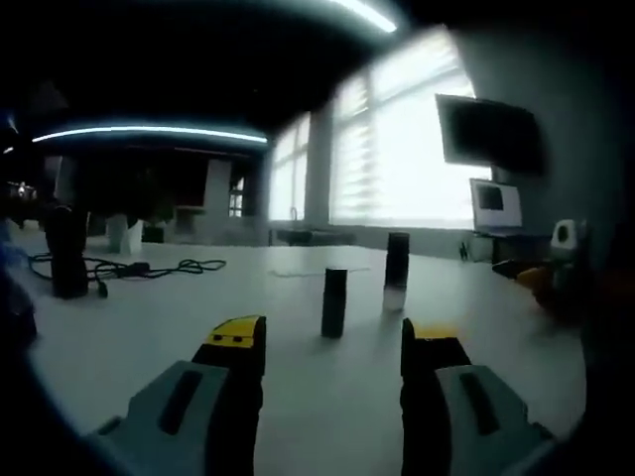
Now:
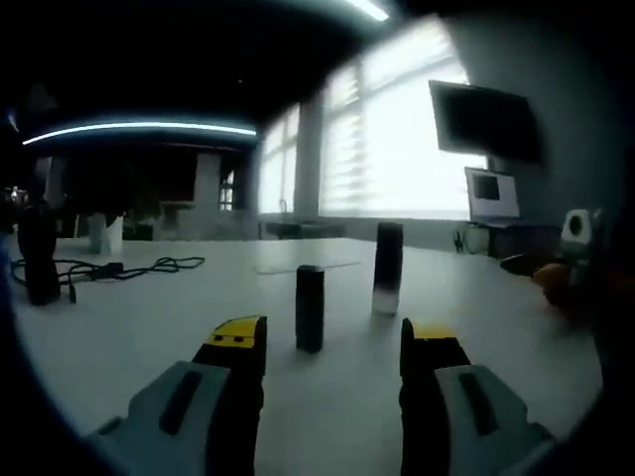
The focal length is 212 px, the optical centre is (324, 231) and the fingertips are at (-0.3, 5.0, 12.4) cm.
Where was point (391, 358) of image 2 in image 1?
[393, 358]
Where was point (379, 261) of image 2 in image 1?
[389, 266]
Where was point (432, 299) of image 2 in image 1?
[437, 305]
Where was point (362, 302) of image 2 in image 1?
[371, 306]
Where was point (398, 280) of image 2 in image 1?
[405, 283]
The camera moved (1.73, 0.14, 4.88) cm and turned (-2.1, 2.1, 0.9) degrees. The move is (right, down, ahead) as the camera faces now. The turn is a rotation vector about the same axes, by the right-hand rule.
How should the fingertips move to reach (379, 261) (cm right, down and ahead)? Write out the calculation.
Match in image 1: (389, 266)
Lens distortion: small
Without the rotation = (389, 266) rotated by (2.1, -2.1, -0.9) degrees = (381, 257)
Shift in y = 257 - 261 = -4 px, too small to triangulate
Depth ≈ 26.0 cm
Right of the camera ≈ 6.9 cm
Down from the camera ≈ 3.8 cm
Offset = (right, down, depth) - fingertips = (6.9, 3.8, 26.0) - (-0.3, 5.0, 12.4) = (7.2, -1.2, 13.6) cm
Between the fingers? no
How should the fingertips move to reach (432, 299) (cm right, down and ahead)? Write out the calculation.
Match in image 1: (437, 305)
Lens distortion: too large to triangulate
Depth ≈ 30.4 cm
Right of the camera ≈ 17.7 cm
Down from the camera ≈ 11.4 cm
Offset = (right, down, depth) - fingertips = (17.7, 11.4, 30.4) - (-0.3, 5.0, 12.4) = (18.0, 6.4, 18.0) cm
Between the fingers? no
